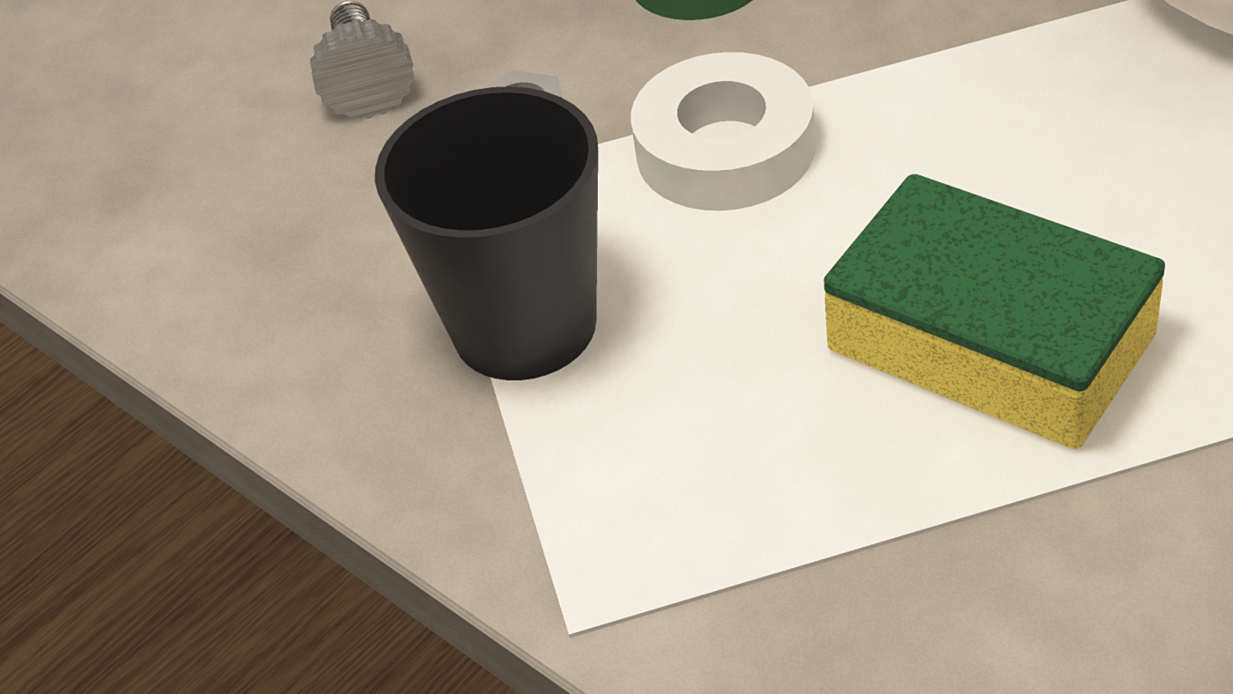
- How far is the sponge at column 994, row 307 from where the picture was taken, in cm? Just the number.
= 55.6
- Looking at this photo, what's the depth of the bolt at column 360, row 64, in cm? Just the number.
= 69.4
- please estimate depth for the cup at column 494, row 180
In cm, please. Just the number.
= 61.0
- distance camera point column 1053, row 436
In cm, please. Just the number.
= 55.7
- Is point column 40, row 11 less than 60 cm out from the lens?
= no
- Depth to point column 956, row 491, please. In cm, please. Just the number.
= 55.2
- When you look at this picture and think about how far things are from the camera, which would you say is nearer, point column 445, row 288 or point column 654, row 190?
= point column 445, row 288
